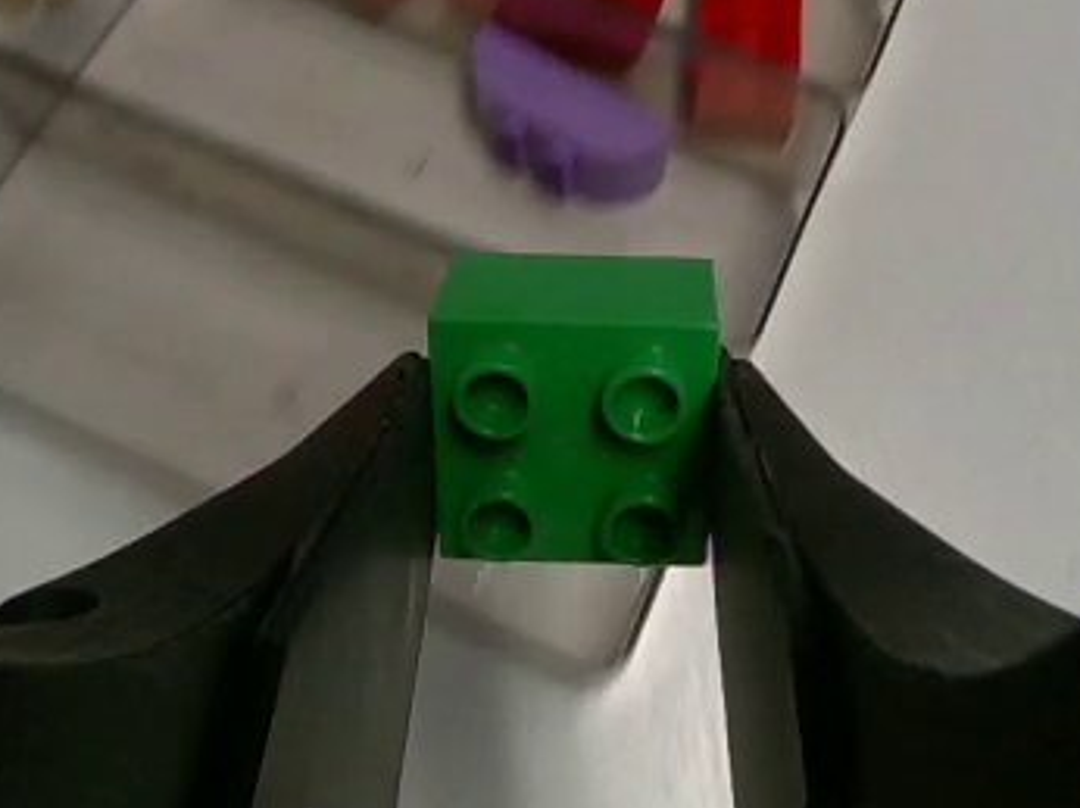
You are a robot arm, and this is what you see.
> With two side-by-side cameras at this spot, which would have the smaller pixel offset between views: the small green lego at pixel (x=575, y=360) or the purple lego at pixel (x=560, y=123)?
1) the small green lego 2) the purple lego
2
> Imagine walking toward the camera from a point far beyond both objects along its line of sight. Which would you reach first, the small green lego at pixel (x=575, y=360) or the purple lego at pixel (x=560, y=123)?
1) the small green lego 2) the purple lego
2
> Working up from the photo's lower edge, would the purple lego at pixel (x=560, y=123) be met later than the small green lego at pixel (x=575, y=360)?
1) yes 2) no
1
